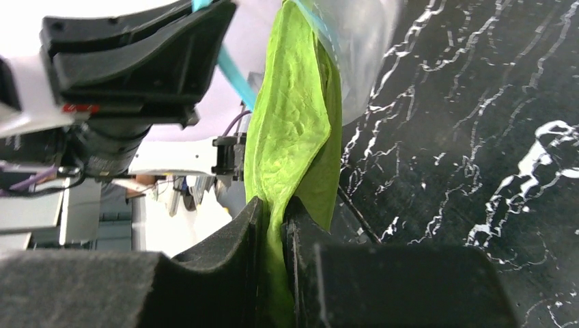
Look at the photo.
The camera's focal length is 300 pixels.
In camera coordinates, pixel (82, 102) has a depth of 18.8 centimetres.
The 3D distance between pixel (185, 108) and pixel (523, 104) comes to 28.6 centimetres.
Comparing how far pixel (523, 104) and pixel (455, 104) are from the camera, the nearer is pixel (523, 104).
Depth-wise, of pixel (143, 216) and pixel (185, 108), the nearer is pixel (185, 108).
